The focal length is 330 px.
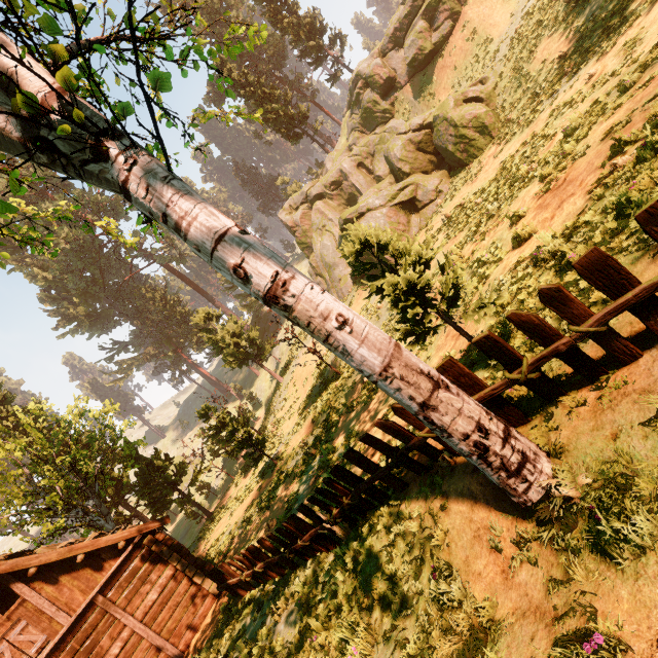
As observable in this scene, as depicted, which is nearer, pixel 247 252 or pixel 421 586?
pixel 247 252

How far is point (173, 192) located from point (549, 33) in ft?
74.5

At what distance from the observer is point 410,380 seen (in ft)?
11.6

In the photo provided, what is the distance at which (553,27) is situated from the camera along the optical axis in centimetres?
1639

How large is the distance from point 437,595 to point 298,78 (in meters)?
62.3

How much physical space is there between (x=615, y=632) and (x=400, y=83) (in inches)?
1370

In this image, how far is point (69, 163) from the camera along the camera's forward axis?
3166mm

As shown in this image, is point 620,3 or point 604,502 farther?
point 620,3

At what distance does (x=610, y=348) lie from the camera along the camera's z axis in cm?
362

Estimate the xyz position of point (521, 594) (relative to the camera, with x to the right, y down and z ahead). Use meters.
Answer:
(1.98, 2.73, 3.38)

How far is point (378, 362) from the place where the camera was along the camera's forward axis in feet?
11.5

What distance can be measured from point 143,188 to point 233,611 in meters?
11.8

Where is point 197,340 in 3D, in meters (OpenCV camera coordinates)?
(-22.79, 2.06, 57.19)

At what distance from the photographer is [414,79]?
89.4ft

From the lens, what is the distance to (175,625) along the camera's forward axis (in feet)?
37.3

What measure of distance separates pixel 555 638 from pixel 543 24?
82.8 ft

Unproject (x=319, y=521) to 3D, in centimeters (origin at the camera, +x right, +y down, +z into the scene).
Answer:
(-22, 432, 737)

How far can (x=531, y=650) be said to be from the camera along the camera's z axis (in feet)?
9.51

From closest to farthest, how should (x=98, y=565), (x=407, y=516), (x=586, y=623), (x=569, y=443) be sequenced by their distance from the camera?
(x=586, y=623) → (x=569, y=443) → (x=407, y=516) → (x=98, y=565)

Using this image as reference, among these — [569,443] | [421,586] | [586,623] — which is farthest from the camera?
[421,586]

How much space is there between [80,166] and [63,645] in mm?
14411

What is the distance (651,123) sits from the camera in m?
6.16

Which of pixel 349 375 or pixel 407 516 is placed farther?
pixel 349 375
